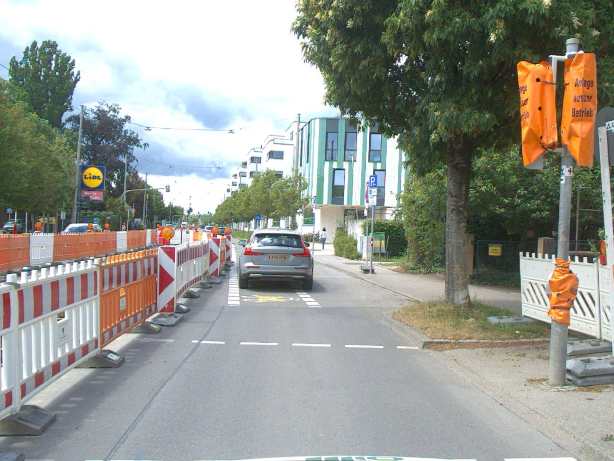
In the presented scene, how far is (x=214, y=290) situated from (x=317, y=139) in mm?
44777

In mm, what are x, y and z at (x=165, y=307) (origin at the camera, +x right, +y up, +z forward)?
(-2260, -1174, 9996)

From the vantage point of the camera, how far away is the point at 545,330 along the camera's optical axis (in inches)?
356

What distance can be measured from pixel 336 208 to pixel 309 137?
7.28 metres

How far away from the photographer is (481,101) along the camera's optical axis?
8.41 meters

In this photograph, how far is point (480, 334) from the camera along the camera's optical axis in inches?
336

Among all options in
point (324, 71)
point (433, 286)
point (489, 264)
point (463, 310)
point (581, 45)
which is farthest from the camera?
point (489, 264)

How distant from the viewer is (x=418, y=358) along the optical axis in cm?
750

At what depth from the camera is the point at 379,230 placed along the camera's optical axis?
3135cm

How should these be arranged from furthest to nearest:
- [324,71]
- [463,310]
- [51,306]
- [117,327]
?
[463,310], [324,71], [117,327], [51,306]

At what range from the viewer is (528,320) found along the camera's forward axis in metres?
9.64

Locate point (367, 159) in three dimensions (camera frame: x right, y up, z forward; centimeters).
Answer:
(566, 630, 5736)

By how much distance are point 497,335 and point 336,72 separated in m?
4.56

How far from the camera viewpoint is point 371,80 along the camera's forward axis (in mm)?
9816

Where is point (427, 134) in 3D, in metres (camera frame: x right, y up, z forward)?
(1.94, 1.47, 9.94)

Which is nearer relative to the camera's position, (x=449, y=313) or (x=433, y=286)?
(x=449, y=313)

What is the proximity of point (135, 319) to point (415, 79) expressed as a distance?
541 cm

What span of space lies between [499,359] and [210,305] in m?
6.37

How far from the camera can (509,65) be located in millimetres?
7828

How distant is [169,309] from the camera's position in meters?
10.0

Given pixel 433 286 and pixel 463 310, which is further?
pixel 433 286

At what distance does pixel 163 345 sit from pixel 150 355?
0.48 metres

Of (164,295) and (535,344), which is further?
(164,295)
